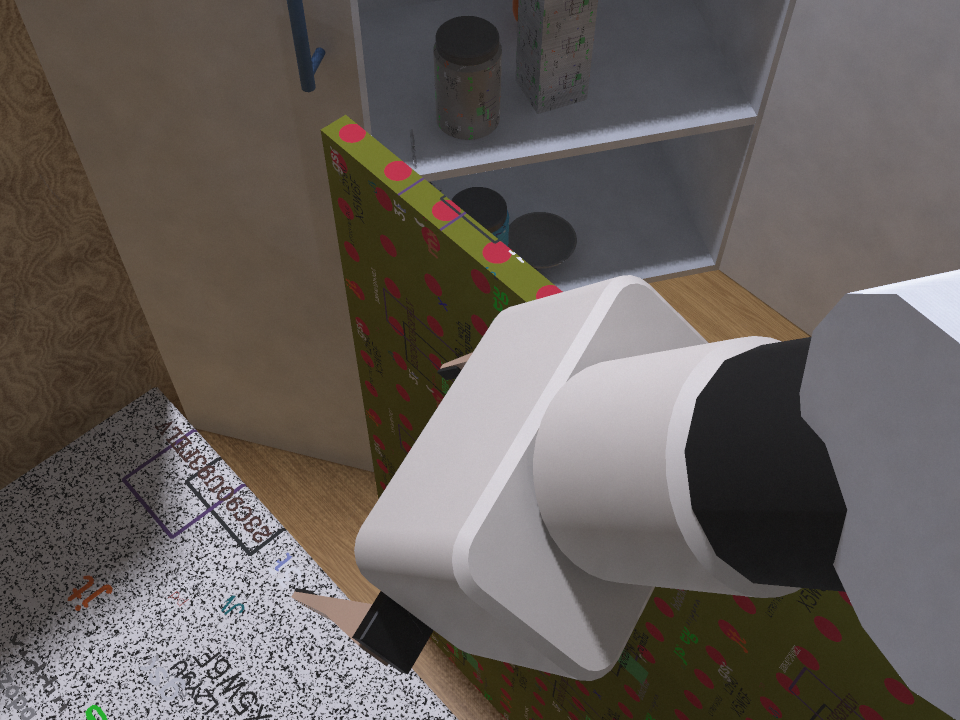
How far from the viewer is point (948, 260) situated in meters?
1.257

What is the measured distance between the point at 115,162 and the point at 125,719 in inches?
23.66

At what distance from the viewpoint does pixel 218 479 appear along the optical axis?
654 mm

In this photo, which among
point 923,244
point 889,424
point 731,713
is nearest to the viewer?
point 889,424

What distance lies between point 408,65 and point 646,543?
1241 millimetres

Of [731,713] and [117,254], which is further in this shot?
[731,713]

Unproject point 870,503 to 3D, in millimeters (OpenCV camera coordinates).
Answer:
(62, 23, 174)

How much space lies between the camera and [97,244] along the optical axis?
58.1 cm

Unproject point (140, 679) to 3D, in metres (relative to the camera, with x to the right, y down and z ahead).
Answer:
(-0.182, 0.171, 0.585)

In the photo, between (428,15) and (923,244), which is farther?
(428,15)

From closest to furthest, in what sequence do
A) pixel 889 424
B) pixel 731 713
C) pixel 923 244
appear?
pixel 889 424 < pixel 731 713 < pixel 923 244

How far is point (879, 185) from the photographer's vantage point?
1.269 meters

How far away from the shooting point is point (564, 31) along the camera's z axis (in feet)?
4.109

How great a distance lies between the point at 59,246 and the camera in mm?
563

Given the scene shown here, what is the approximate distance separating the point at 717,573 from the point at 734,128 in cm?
127.5

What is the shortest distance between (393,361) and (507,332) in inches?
20.29

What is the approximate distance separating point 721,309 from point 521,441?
1331 mm

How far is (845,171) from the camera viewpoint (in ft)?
4.249

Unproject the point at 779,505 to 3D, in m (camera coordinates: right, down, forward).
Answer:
(0.054, 0.026, 0.196)

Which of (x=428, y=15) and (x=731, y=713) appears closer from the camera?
(x=731, y=713)

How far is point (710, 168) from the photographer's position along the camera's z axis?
1522 millimetres

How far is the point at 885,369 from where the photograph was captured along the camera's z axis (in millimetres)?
161

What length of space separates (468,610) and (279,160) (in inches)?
29.52
